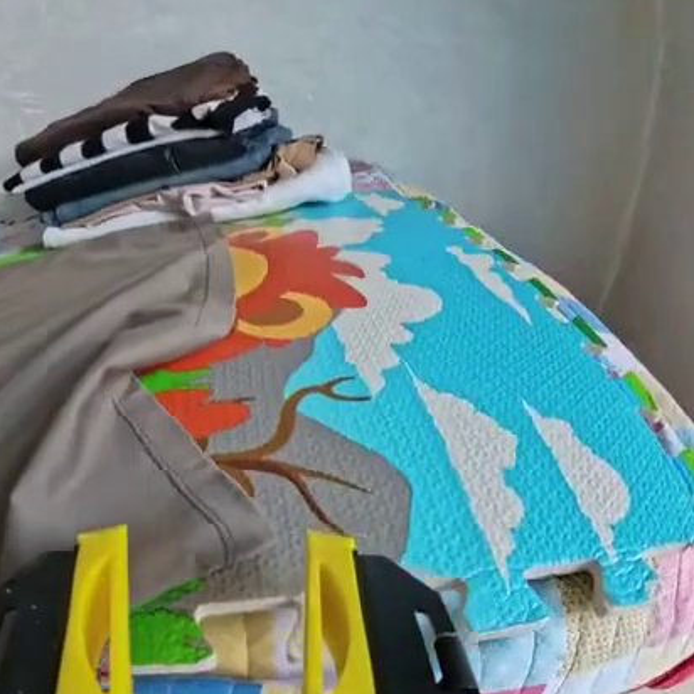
Seen from the camera, pixel x=371, y=384 lies at a depth of 31 centimeters.
The camera sees pixel x=437, y=292 at a depth of 43 centimeters.
Comparing how far pixel x=502, y=484 and pixel x=179, y=662 are from the camera, the farther is pixel x=502, y=484.
Pixel x=437, y=292 lies at a distance from pixel x=459, y=600 of about 29 centimeters.
Pixel x=459, y=600 and pixel x=325, y=571 differ in depth, and the closer of them is pixel x=325, y=571.
Pixel x=258, y=639 lies at roughly 17 centimeters from the camera.
The distance from pixel x=371, y=384 to pixel x=325, y=571 is 22 centimeters.
